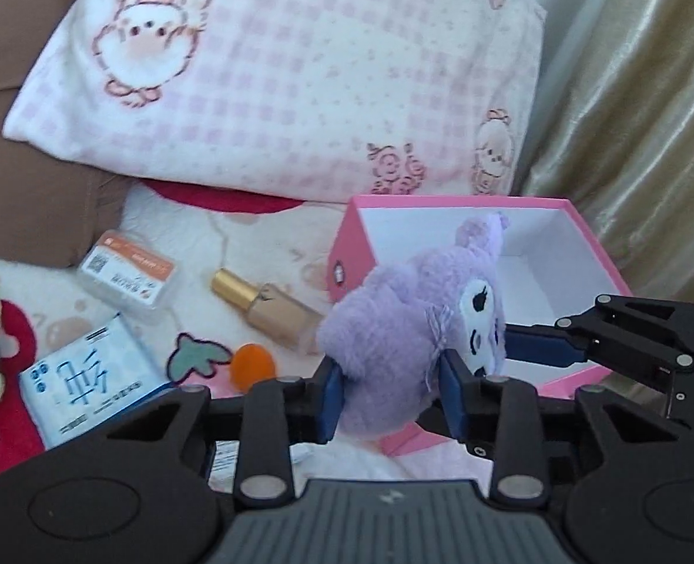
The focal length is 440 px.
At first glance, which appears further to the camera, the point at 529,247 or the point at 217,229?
the point at 529,247

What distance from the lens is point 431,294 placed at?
14.9cm

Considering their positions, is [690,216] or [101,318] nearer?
[101,318]

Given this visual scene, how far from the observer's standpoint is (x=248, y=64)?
38.8 centimetres

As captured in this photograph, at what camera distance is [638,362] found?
0.15 meters

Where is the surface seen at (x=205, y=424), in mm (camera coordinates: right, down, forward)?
(-31, 32, 90)

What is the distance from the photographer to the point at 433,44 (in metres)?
0.48

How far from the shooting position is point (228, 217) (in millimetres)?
462

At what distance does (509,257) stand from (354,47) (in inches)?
13.02

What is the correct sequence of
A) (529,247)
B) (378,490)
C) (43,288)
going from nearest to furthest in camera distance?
(378,490) → (43,288) → (529,247)

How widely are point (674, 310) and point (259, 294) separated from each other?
0.33m

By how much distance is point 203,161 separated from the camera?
40.4cm

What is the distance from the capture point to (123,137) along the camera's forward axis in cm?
34.1

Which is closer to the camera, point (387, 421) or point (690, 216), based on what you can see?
point (387, 421)

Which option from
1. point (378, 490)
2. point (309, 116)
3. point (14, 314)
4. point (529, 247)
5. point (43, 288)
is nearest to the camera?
point (378, 490)

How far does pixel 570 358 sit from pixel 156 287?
0.33m

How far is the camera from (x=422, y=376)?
0.14m

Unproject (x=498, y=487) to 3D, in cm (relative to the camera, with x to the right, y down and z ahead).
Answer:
(2.3, 3.3, 6.0)

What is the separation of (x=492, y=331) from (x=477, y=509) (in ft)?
0.40

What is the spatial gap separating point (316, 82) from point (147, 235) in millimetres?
241

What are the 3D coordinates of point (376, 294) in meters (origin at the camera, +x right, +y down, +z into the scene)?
(0.010, 0.004, 0.146)

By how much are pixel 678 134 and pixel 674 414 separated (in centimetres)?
62.7

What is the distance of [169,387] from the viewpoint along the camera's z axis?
34.4 centimetres
